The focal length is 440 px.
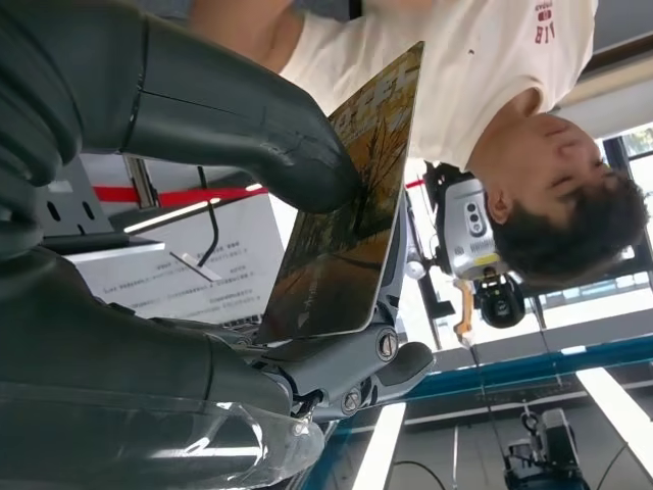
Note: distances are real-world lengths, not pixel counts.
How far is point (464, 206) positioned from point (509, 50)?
1.060 metres

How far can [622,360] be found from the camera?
3105mm

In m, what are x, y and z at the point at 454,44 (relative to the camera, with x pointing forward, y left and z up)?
(0.654, -0.193, 0.301)

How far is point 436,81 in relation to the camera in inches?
26.37

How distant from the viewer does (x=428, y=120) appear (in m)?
0.704

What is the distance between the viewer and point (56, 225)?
1.025 meters

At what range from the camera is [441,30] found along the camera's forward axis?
64.1cm

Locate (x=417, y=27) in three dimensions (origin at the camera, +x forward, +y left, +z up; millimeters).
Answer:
(637, -134, 317)

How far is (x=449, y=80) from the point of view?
0.672m

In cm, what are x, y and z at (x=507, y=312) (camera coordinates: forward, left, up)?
(182.4, -76.6, -28.7)

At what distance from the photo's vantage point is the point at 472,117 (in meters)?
0.704

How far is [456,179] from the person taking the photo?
172.4cm

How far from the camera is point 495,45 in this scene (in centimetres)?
67.6
